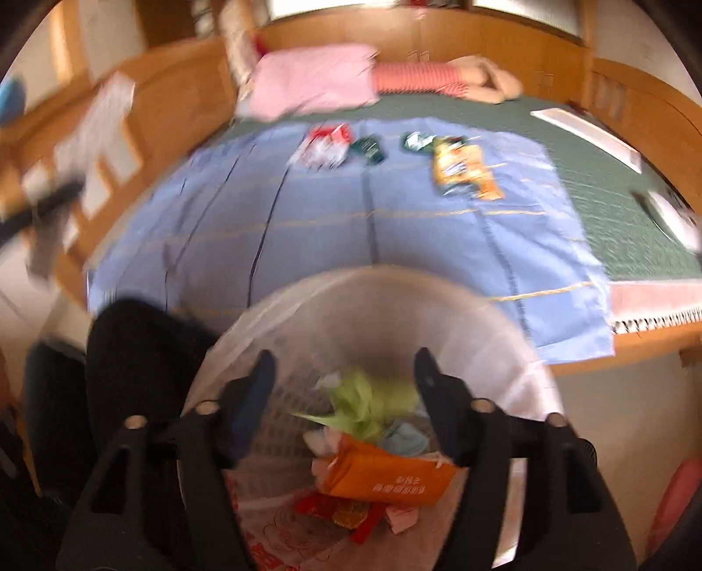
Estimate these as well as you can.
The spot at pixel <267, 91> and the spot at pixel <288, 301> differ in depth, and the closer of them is the spot at pixel <288, 301>.
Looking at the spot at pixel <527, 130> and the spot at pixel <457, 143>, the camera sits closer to the spot at pixel <457, 143>.
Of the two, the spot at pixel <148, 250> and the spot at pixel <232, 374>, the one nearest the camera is the spot at pixel <232, 374>.
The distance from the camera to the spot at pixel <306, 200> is 45 cm.
